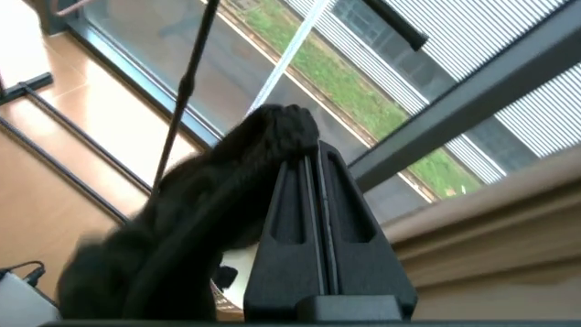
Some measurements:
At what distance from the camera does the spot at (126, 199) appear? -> Around 109.3 centimeters.
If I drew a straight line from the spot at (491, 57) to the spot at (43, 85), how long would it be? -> Around 149.7 centimeters.
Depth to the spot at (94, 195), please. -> Around 104.6 centimeters.
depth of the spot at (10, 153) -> Around 99.1 centimeters.
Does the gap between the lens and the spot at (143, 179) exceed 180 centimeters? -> No.
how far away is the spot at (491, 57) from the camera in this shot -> Around 62.8 centimeters.
